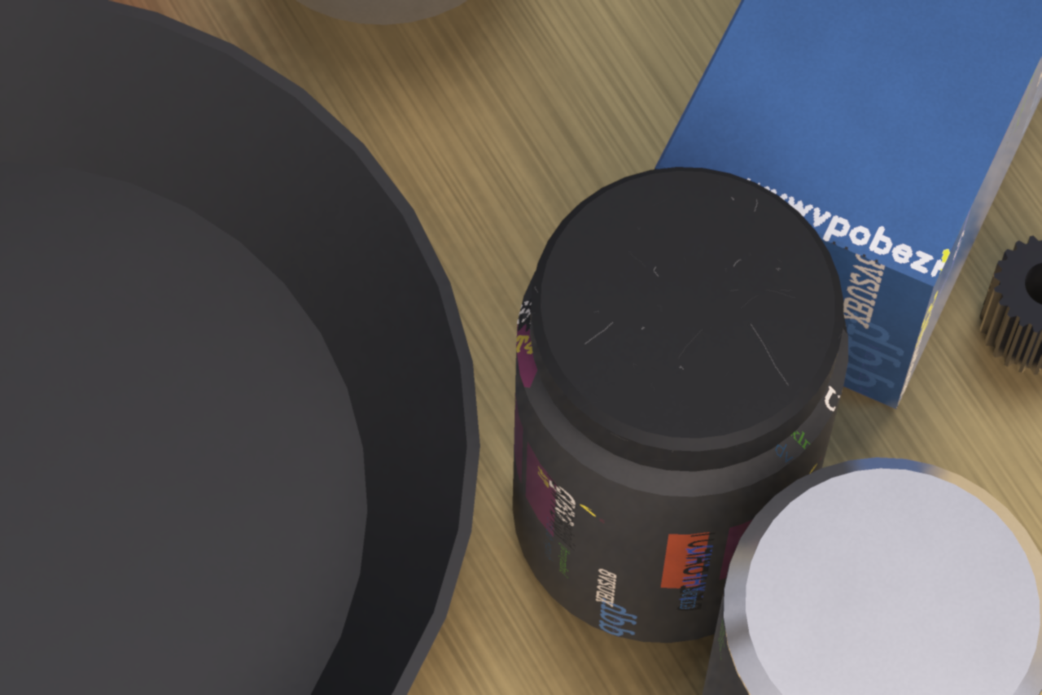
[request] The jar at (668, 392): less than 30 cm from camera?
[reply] no
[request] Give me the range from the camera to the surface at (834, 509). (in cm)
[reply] around 62.7 cm
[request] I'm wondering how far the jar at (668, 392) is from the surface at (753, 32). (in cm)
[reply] around 12.4 cm
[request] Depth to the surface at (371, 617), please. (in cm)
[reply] around 72.8 cm
